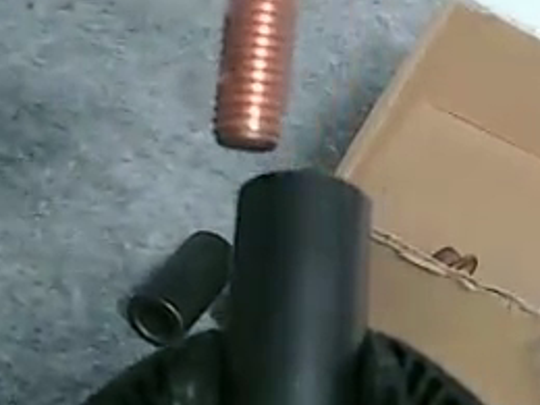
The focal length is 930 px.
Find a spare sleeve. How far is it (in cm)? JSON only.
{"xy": [175, 285], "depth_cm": 25.8}
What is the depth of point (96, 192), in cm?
29.5
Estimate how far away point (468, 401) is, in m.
0.11
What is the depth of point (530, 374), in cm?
26.1
